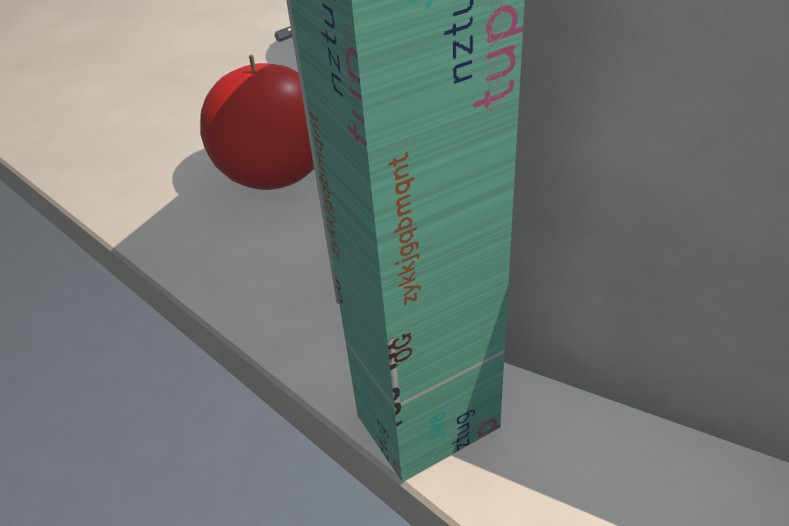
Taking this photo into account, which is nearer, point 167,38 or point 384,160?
point 384,160

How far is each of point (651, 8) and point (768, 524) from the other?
18.8 cm

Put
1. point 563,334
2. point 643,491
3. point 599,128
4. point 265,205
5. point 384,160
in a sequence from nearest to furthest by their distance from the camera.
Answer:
1. point 384,160
2. point 599,128
3. point 643,491
4. point 563,334
5. point 265,205

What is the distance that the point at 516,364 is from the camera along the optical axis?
1.050ft

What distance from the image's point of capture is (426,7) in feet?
0.540

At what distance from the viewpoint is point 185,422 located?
134.4 centimetres

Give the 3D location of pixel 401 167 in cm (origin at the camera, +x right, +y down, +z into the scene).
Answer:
(0.2, -2.5, 18.8)

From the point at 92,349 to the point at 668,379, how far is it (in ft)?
4.712

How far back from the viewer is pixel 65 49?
615mm

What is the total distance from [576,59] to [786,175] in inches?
2.75

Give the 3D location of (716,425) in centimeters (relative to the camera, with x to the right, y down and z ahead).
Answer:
(12.8, 6.4, 28.3)

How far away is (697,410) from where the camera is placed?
0.929 feet

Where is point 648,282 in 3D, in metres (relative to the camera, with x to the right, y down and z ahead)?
(0.091, 0.007, 0.256)

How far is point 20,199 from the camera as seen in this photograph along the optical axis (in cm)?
194.1

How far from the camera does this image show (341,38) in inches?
6.55

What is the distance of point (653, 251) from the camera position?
0.247 m

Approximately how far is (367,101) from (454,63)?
0.025 meters

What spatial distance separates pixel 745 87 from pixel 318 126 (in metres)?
0.120

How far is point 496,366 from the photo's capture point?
0.268m

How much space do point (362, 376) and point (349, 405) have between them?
0.148 ft

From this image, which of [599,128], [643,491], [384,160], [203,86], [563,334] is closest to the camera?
[384,160]

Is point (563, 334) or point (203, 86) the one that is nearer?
point (563, 334)

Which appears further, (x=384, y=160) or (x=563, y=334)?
(x=563, y=334)
